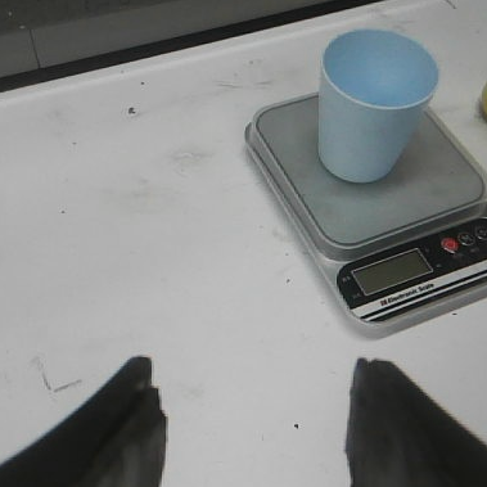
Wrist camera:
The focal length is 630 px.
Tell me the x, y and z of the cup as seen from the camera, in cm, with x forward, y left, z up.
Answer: (43.3, -7.9, 12.5)
